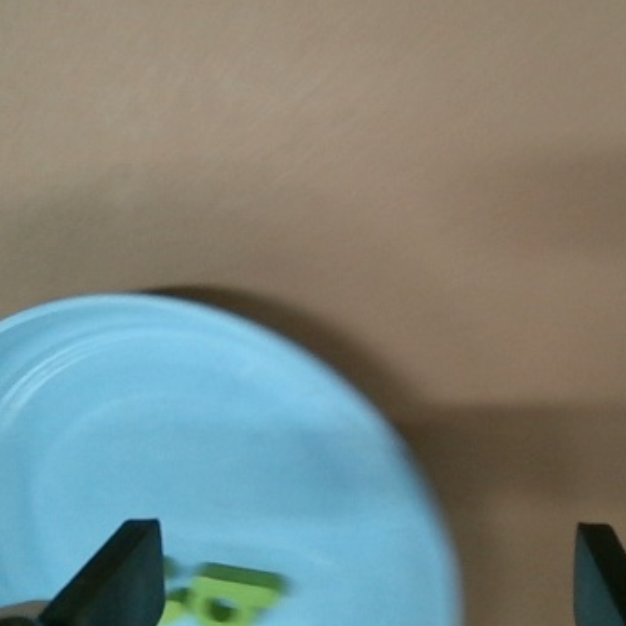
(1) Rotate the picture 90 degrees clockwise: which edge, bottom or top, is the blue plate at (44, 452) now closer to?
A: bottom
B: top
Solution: B: top
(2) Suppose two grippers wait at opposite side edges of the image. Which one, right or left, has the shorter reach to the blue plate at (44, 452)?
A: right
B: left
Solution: B: left
